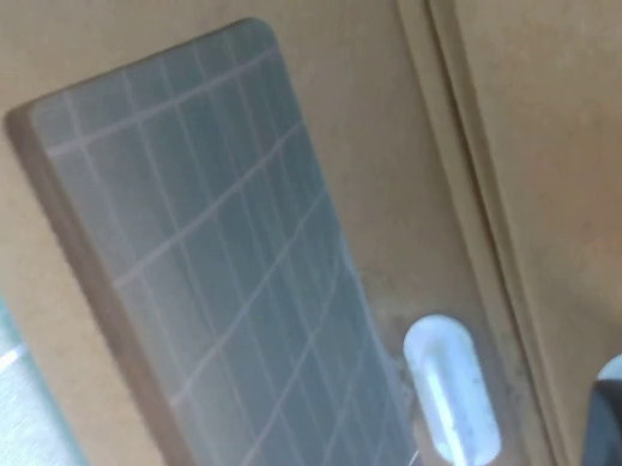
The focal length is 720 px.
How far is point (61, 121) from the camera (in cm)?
18.6
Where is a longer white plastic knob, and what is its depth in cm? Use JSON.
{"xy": [450, 395], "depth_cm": 16.4}
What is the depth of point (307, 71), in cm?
14.9
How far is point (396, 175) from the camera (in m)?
0.151
